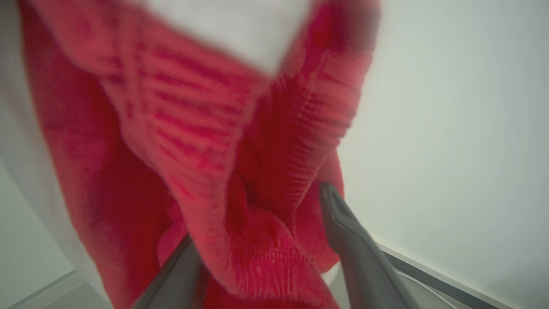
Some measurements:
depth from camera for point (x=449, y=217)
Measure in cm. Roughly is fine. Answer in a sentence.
The camera is separated from point (x=449, y=217) by 48 centimetres.
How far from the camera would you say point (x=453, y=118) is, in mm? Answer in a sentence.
Point (x=453, y=118) is at a depth of 405 millimetres.
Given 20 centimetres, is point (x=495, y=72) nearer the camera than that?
nope
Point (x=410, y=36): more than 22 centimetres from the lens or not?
yep
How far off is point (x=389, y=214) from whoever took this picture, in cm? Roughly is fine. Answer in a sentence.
In this image, the depth of point (x=389, y=214) is roughly 59 centimetres.
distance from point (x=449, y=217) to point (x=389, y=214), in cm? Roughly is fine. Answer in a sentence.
distance from point (x=449, y=217) to point (x=389, y=214) is roughly 14 centimetres
